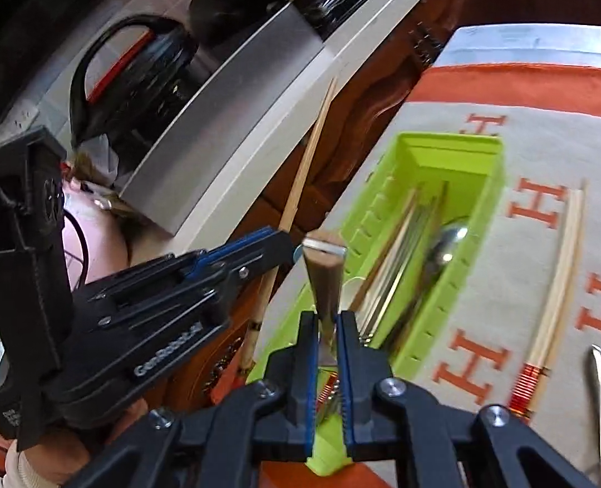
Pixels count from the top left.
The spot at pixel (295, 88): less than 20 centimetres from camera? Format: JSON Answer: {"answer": false}
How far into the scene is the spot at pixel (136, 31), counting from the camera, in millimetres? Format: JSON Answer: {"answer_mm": 661}
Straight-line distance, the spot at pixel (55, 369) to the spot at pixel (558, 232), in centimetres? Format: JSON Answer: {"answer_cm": 32.2}
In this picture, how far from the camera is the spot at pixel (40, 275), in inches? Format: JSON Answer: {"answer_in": 3.8}
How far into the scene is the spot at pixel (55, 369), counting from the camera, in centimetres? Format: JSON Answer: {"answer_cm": 9.7}
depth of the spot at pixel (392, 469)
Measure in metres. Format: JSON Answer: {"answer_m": 0.207}
